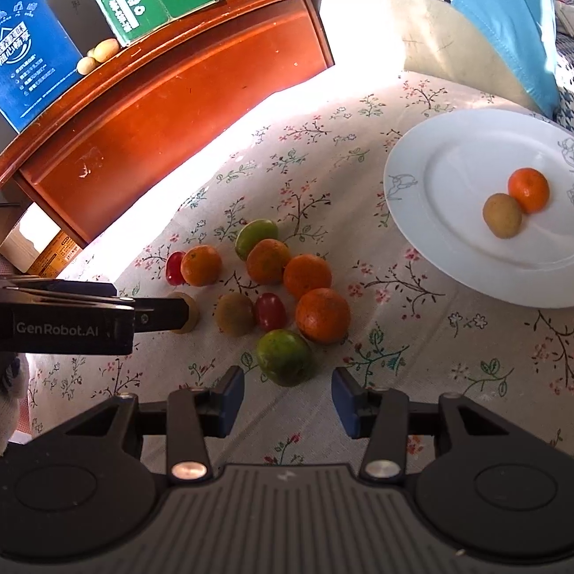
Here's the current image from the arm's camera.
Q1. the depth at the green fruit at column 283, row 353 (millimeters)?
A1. 169 millimeters

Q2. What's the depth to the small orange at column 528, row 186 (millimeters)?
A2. 164 millimeters

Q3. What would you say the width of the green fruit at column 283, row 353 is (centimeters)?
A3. 2.9 centimeters

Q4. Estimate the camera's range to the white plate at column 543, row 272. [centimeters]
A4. 15.3 centimeters

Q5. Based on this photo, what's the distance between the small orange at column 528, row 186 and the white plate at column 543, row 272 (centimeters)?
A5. 5.9 centimeters

